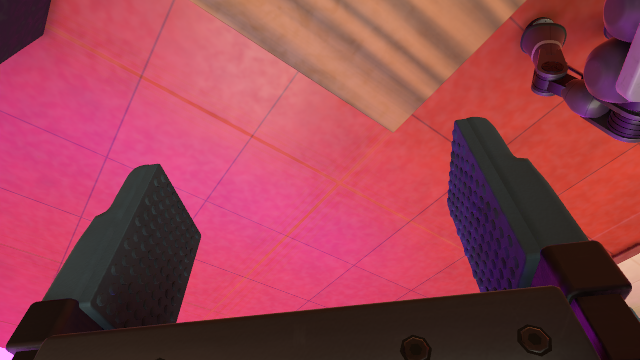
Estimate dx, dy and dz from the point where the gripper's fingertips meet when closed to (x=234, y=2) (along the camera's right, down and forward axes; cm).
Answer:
(-11.1, -23.9, 36.8)

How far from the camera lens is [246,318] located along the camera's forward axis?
68 millimetres

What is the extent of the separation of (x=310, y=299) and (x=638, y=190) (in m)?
1.846

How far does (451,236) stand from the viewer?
6.566 feet

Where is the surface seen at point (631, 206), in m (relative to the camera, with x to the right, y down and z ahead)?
(1.558, 0.133, 1.867)

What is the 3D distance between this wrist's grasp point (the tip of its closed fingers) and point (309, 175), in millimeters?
1573

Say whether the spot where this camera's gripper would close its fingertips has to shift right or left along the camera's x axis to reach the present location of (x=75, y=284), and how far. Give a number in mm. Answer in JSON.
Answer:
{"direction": "left", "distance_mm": 55}

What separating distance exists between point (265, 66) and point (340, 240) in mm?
1034

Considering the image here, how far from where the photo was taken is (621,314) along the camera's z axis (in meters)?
0.064

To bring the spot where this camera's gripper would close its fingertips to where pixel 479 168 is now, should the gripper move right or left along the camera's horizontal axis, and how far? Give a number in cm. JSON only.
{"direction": "right", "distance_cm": 4.4}

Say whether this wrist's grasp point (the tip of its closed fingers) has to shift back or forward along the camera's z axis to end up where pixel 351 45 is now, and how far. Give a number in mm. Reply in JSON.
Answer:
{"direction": "forward", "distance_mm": 409}

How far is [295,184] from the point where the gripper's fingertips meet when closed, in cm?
161.1

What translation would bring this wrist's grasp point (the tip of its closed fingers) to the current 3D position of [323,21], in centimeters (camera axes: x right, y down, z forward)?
(0.8, -22.1, 38.6)

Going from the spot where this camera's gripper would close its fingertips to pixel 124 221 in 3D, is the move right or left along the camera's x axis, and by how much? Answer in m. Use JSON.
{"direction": "left", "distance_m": 0.052}

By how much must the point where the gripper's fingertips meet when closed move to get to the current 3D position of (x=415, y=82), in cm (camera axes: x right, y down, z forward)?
(15.1, -15.3, 44.9)

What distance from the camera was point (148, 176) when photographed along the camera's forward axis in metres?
0.118

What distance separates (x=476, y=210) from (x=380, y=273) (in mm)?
2207

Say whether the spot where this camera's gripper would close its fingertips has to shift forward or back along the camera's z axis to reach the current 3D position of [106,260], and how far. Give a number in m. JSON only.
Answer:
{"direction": "back", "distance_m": 0.037}

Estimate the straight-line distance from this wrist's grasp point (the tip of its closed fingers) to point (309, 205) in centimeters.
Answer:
170.5

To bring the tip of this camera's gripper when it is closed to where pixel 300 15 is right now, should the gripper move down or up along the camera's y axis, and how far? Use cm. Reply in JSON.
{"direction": "up", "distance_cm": 22.7}
